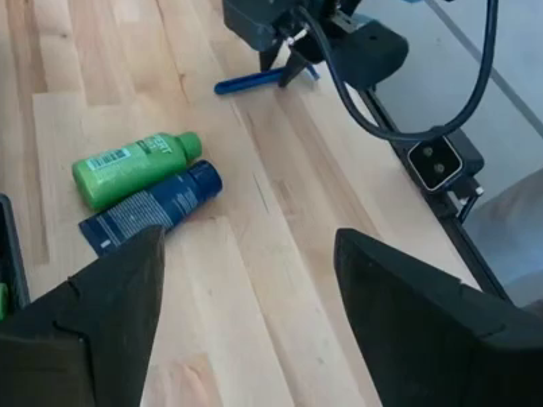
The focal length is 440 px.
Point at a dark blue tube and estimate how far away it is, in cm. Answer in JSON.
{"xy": [154, 202], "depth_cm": 31.6}
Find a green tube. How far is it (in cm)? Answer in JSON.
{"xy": [135, 165], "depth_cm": 31.9}
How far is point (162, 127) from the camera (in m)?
0.382
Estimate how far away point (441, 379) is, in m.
0.066
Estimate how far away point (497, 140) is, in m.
1.594
